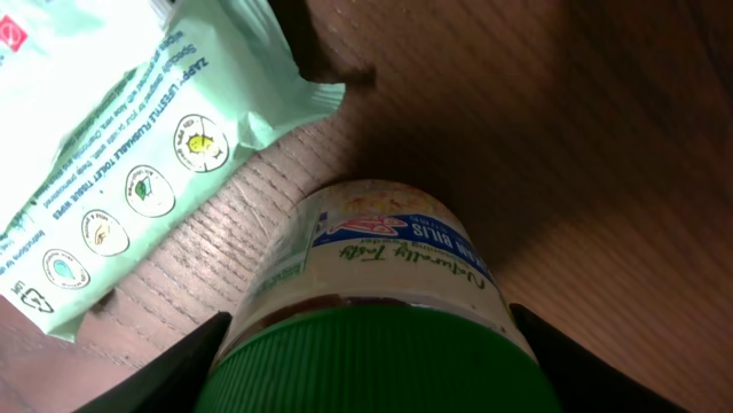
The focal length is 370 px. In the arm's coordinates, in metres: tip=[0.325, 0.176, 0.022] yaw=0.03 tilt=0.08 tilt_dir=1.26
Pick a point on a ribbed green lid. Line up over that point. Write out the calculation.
Ribbed green lid: at (375, 357)
Where the gripper would land: (360, 272)
Offset right in the image: about 0.002 m
Offset up in the image: about 0.025 m (measured parallel to the ground, though from here the point appears below the landing spot)
Image right, in the arm's axes = (cos(yaw), sin(yaw)) = (cos(0.03), sin(0.03)) = (1.000, 0.030)
Image up, in the arm's axes = (-sin(yaw), cos(yaw)) = (-0.030, 1.000)
Move = offset right * image right + offset up * image up = 0.002 * (1.000, 0.030) + 0.025 * (-0.030, 1.000) = (0.001, 0.025) m
Target = tip + move = (0.325, 0.176) + (0.001, 0.025) = (0.326, 0.201) m
Length of the move = sqrt(0.001^2 + 0.025^2) = 0.025 m
Lined up before the move (within 0.02 m)? 0.025 >= 0.02, so no
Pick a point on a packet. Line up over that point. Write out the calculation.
Packet: at (204, 104)
Where the gripper would land: (360, 272)
Offset right in the image: about -0.032 m
Offset up in the image: about 0.059 m
Image right, in the arm's axes = (cos(yaw), sin(yaw)) = (cos(0.03), sin(0.03)) = (1.000, 0.030)
Image up, in the arm's axes = (-sin(yaw), cos(yaw)) = (-0.030, 1.000)
Move = offset right * image right + offset up * image up = -0.032 * (1.000, 0.030) + 0.059 * (-0.030, 1.000) = (-0.034, 0.058) m
Target = tip + move = (0.325, 0.176) + (-0.034, 0.058) = (0.291, 0.234) m
Length of the move = sqrt((-0.034)^2 + 0.058^2) = 0.067 m
Lined up before the move (within 0.02 m)? 0.067 >= 0.02, so no
